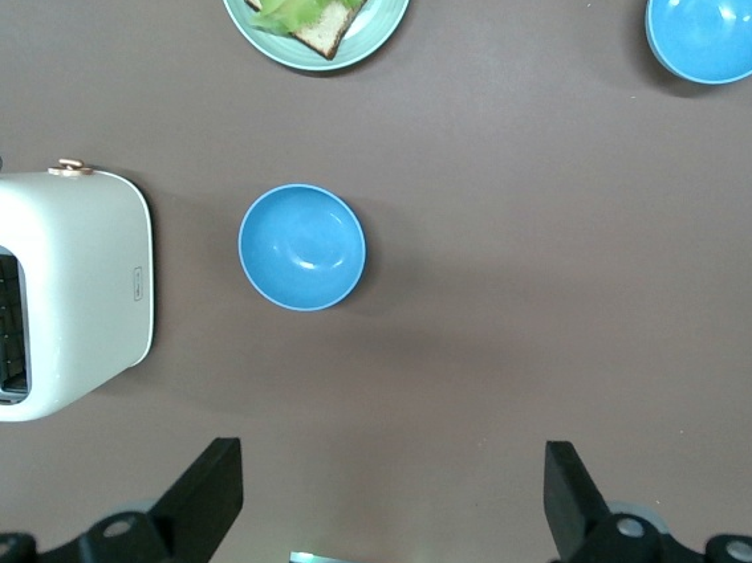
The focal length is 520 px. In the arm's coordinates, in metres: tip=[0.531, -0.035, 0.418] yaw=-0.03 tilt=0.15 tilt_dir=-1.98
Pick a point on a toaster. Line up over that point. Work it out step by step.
Toaster: at (74, 221)
Going straight down, the gripper lands at: (440, 227)
Error right in the picture ≈ -0.331 m
Error up in the picture ≈ 0.030 m
Picture right, in the arm's axes = (cos(yaw), sin(yaw)) = (cos(-0.03), sin(-0.03)) = (1.000, -0.030)
Picture up, in the arm's axes = (-sin(yaw), cos(yaw)) = (0.030, 1.000)
Move = error right × picture right + error up × picture up = -0.331 × (1.000, -0.030) + 0.030 × (0.030, 1.000) = (-0.330, 0.040) m
Target = tip + move = (0.531, -0.035) + (-0.330, 0.040) = (0.201, 0.005) m
Length of the move = √((-0.330)² + 0.040²) = 0.332 m
Lined up before moving (within 0.02 m)? 0.332 ≥ 0.02, so no
